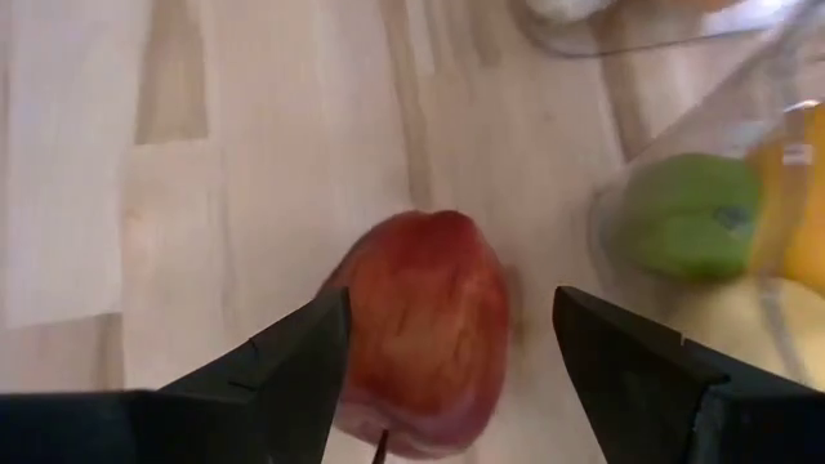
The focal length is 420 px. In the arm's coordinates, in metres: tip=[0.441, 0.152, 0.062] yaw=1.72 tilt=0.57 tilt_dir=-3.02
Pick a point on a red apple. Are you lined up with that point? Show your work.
Red apple: at (426, 337)
Going straight down, the gripper lands at: (458, 306)
Error right in the picture ~ -0.009 m
Error up in the picture ~ -0.008 m
Picture right, in the arm's axes = (cos(yaw), sin(yaw)) = (cos(1.72), sin(1.72)) = (-0.149, 0.989)
Picture up, in the arm's axes = (-sin(yaw), cos(yaw)) = (-0.989, -0.149)
Move = error right * picture right + error up * picture up = -0.009 * (-0.149, 0.989) + (-0.008) * (-0.989, -0.149) = (0.009, -0.008) m
Target = tip + move = (0.441, 0.152) + (0.009, -0.008) = (0.450, 0.144) m
Length of the move = sqrt(0.009**2 + (-0.008)**2) = 0.012 m
Lined up (within 0.02 m)? 0.012 < 0.02, so yes
